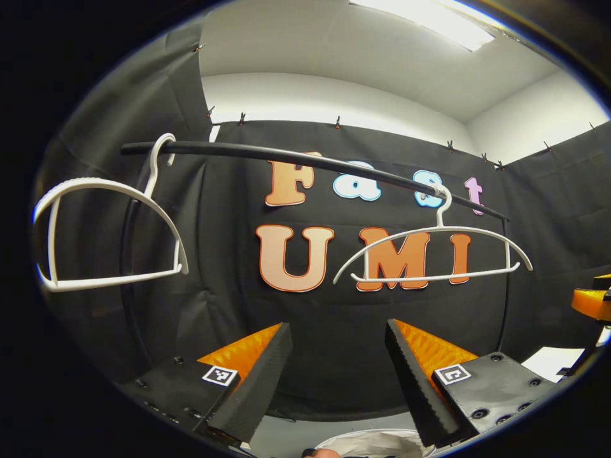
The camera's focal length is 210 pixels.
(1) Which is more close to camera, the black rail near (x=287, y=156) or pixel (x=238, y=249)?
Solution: The black rail near (x=287, y=156) is closer.
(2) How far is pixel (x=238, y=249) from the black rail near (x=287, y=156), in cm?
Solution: Around 74 centimetres.
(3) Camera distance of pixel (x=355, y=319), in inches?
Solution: About 30 inches.
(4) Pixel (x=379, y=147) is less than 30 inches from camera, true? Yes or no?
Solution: No.
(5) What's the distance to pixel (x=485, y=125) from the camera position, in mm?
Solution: Looks like 1334 millimetres.
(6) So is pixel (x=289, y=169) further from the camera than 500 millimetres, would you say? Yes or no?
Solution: Yes.
